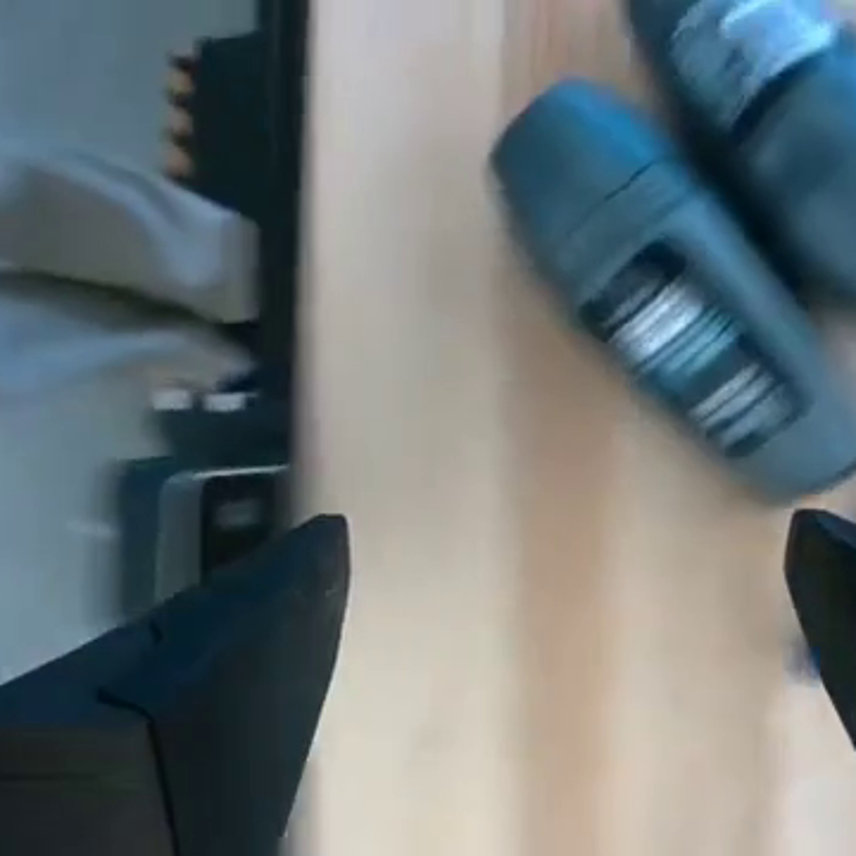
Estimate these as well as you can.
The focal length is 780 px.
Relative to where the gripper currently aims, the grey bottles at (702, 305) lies 1.2 inches to the right and 0.8 inches up.
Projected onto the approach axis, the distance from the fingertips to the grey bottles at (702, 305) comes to 2.7 inches.
